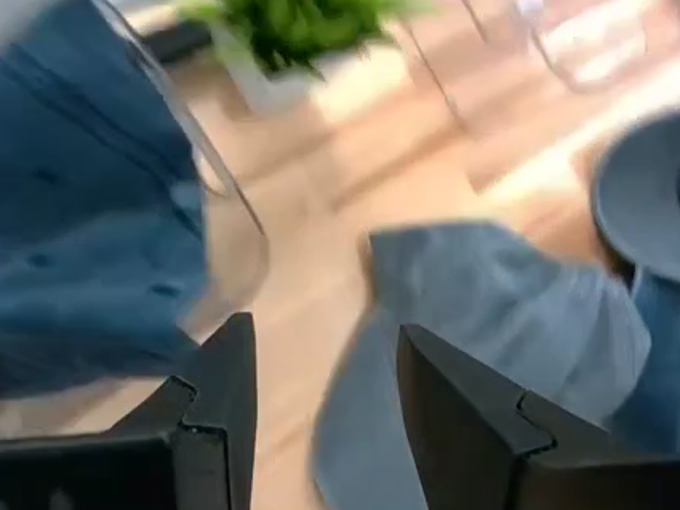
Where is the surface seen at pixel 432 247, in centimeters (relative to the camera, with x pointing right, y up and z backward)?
(6.0, 0.5, -34.3)

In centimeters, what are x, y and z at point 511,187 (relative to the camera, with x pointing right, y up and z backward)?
(13.6, 5.4, -42.3)

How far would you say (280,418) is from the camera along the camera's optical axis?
328 millimetres

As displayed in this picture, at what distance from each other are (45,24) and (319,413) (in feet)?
0.865

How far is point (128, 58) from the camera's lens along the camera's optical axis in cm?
22.9

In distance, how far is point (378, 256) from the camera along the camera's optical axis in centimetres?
35.7

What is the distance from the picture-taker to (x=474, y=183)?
0.412m

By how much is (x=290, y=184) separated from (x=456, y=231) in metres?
0.117

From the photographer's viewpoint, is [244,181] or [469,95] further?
[469,95]

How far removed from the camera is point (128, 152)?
0.234 meters

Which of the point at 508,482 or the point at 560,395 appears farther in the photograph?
the point at 560,395

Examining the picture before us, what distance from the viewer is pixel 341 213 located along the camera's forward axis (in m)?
0.369

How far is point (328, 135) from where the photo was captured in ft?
1.236

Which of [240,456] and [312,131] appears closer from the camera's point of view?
[240,456]

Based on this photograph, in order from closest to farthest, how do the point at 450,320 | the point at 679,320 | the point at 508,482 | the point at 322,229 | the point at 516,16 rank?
the point at 508,482 → the point at 450,320 → the point at 322,229 → the point at 679,320 → the point at 516,16

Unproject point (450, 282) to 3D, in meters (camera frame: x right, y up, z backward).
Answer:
(0.067, -0.017, -0.324)

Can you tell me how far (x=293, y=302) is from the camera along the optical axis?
34.5 cm

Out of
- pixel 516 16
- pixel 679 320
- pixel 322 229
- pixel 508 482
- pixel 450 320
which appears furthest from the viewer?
pixel 516 16

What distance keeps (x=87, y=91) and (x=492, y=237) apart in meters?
0.248

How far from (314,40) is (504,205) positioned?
8.63 inches

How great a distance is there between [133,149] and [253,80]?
12.8cm

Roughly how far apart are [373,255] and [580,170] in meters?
0.215

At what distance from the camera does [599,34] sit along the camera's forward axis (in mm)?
488
